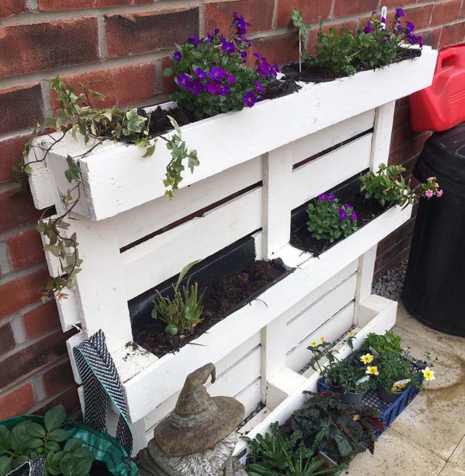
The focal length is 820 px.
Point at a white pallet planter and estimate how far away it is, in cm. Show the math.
Position in the image: (230, 216)
Edge pixels: (75, 375), (436, 53)
Size in the image = √((436 - 75)² + (375 - 53)²) = 484 px
Actual size ≈ 112.1 cm
Depth = focal length × actual size / size in the image = 820 × 112.1 / 484 = 189.9 cm
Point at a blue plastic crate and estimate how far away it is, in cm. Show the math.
Position in the image: (382, 405)
Edge pixels: (318, 391), (406, 407)
Size in the image = √((406 - 318)² + (407 - 391)²) = 89 px
Actual size ≈ 25.7 cm
Depth = focal length × actual size / size in the image = 820 × 25.7 / 89 = 236.8 cm
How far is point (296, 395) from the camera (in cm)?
222.5
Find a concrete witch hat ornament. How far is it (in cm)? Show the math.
Position in the image: (198, 418)
Edge pixels: (166, 454), (215, 370)
Size in the image = √((215 - 166)² + (454 - 370)²) = 97 px
Actual size ≈ 19.1 cm
Depth = focal length × actual size / size in the image = 820 × 19.1 / 97 = 161.5 cm
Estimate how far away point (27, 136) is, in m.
1.497
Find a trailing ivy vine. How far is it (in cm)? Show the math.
Position in the image: (94, 135)
Edge pixels: (41, 298), (116, 108)
Size in the image = √((116 - 41)² + (298 - 108)²) = 204 px
Actual size ≈ 37.3 cm
Depth = focal length × actual size / size in the image = 820 × 37.3 / 204 = 149.9 cm
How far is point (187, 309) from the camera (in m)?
1.759
